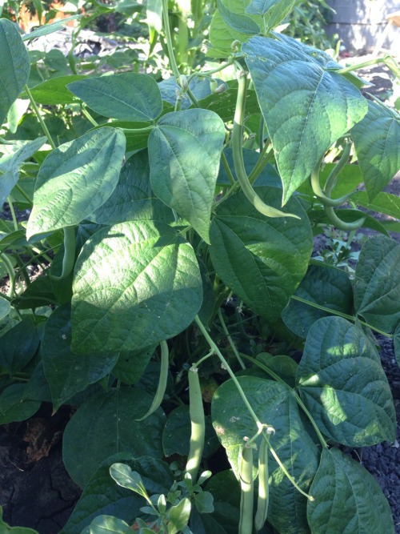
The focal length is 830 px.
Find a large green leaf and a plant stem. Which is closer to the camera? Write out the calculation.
Large green leaf: at (301, 104), depth ≈ 58.4 cm
Plant stem: at (229, 371), depth ≈ 67.9 cm
Comparison: 58.4 < 67.9
Closer to the camera: large green leaf
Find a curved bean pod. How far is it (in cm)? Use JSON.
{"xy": [195, 423], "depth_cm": 68.1}
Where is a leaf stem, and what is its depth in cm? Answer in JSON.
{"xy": [39, 118], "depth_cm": 73.0}
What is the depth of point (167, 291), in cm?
66.1
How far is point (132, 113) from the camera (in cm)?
66.4
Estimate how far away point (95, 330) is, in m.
0.645
